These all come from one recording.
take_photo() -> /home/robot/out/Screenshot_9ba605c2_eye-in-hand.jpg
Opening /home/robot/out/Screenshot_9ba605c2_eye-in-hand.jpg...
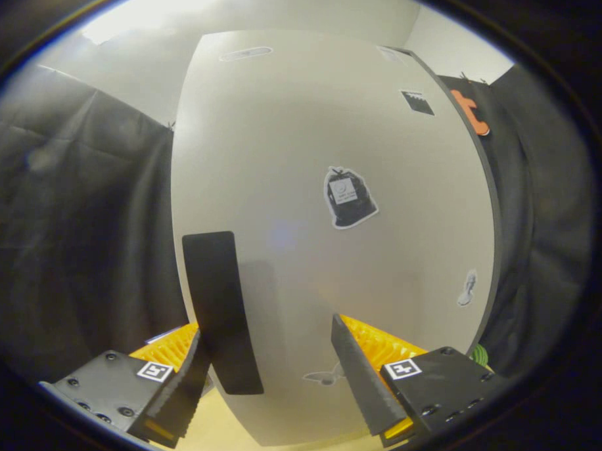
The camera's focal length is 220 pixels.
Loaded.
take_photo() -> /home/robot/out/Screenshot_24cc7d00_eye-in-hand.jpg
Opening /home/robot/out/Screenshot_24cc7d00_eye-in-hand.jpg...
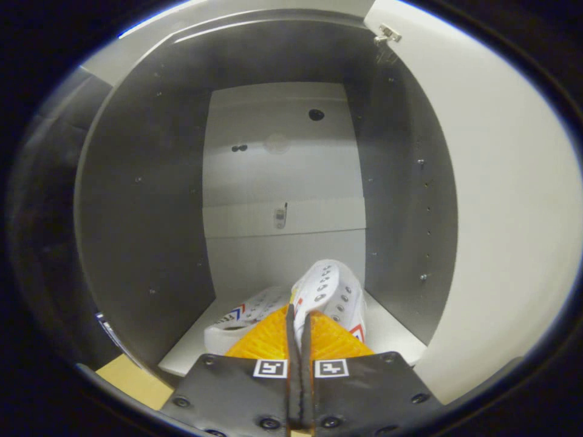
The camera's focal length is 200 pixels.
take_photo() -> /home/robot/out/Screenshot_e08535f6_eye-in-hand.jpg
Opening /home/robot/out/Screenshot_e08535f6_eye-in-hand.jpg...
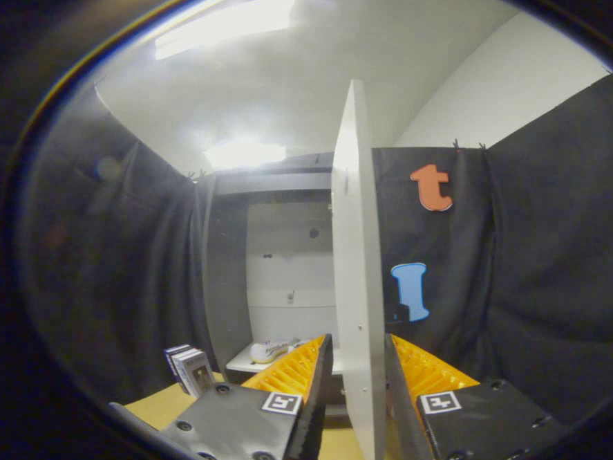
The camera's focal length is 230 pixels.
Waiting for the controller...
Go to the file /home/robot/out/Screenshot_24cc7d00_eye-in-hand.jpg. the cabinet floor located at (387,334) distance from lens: 208 millimetres.
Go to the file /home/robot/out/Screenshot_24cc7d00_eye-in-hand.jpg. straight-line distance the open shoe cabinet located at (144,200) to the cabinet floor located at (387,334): 383 millimetres.
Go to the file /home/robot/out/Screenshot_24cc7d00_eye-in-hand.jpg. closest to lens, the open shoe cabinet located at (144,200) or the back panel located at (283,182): The open shoe cabinet.
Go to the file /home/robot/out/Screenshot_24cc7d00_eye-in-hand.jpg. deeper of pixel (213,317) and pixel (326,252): Pixel (326,252).
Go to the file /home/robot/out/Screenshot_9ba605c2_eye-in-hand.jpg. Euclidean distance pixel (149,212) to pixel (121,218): 138 millimetres.
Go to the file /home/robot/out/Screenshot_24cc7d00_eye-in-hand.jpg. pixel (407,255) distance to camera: 232 millimetres.
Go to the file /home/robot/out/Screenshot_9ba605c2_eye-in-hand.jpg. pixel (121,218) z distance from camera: 575 millimetres.
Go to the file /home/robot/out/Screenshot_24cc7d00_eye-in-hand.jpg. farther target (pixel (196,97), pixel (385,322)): Pixel (196,97).
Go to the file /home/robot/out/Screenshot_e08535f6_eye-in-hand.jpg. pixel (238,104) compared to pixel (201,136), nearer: Pixel (238,104).
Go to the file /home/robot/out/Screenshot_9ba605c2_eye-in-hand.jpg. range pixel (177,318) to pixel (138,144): 867 millimetres.
